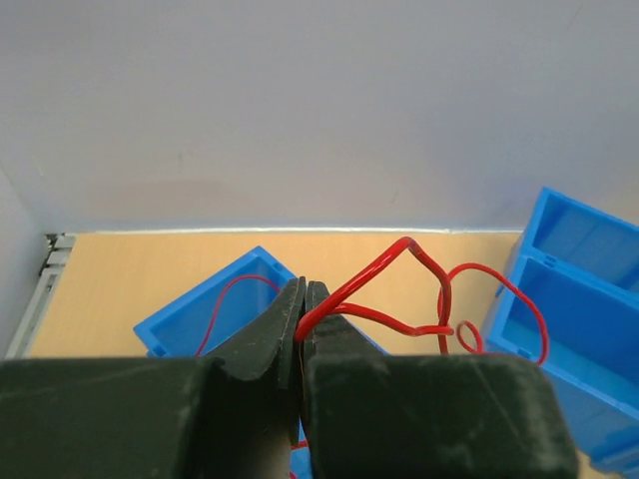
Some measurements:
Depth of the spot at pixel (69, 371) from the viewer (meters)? 0.034 m or so.
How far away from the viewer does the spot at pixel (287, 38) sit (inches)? That's 15.8 in.
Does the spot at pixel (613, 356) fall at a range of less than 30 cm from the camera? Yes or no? no
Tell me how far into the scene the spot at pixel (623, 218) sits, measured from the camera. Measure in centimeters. Depth: 67.9 cm.
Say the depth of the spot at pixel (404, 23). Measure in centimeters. Maybe 40.0 cm.
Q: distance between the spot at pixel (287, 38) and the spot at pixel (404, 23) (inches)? Approximately 4.8 in.
